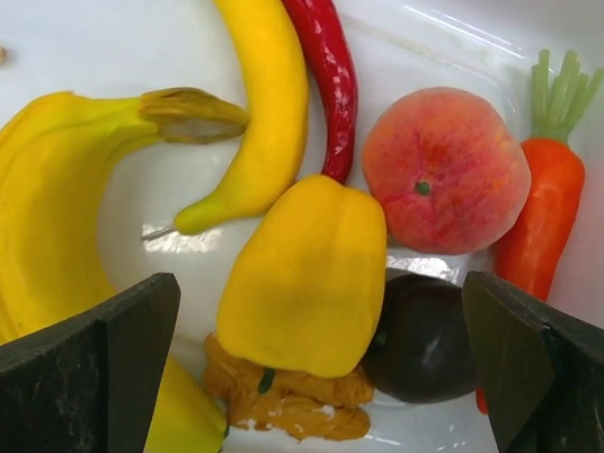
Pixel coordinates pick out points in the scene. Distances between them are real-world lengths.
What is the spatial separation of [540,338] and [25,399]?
3.57 inches

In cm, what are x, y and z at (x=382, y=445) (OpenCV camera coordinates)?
(4.5, 12.2, 26.8)

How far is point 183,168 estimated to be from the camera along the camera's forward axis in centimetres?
26.3

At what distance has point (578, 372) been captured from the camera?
0.077 m

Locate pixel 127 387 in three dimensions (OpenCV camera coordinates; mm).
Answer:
(-40, 37, 116)

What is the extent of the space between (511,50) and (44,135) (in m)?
0.247

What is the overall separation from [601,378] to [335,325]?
0.136 metres

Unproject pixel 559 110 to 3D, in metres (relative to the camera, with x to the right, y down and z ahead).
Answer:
(0.139, -0.063, 0.252)

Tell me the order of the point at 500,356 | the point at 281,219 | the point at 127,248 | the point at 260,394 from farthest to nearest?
the point at 127,248 → the point at 260,394 → the point at 281,219 → the point at 500,356

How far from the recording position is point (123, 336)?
0.114m

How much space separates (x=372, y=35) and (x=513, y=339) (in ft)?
0.698

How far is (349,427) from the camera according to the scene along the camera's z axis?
24.7cm

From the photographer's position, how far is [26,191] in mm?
200

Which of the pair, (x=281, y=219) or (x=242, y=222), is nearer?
(x=281, y=219)

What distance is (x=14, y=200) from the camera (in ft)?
0.652

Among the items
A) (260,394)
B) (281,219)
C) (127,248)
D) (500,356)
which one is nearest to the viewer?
(500,356)

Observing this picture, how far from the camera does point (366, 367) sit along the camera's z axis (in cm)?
22.8

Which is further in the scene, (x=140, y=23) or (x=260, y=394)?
(x=140, y=23)

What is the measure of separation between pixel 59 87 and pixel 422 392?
0.237m

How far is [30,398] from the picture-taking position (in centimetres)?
8.2

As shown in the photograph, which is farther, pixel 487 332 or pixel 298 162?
pixel 298 162

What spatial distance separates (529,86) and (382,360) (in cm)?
18.1

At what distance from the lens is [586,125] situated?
24.3cm
